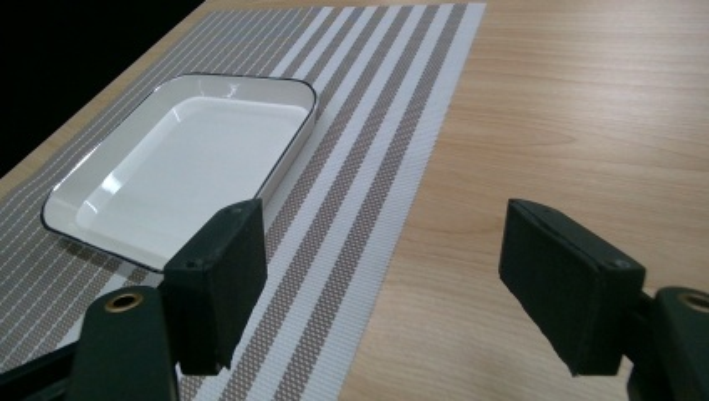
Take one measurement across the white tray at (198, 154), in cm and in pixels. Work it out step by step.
Real size ≈ 15.8 cm
Edges: (103, 249), (278, 79)
Size in the image = sqrt((278 - 103)^2 + (249 - 79)^2) = 244 px
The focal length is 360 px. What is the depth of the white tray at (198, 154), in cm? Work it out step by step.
Distance from the camera = focal length * real size / size in the image = 360 * 15.8 / 244 = 23.3 cm
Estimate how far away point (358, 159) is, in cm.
21.8
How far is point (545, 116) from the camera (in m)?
0.21
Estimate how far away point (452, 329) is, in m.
0.15
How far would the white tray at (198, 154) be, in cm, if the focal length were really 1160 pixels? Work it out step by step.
Distance from the camera = focal length * real size / size in the image = 1160 * 15.8 / 244 = 75.1 cm
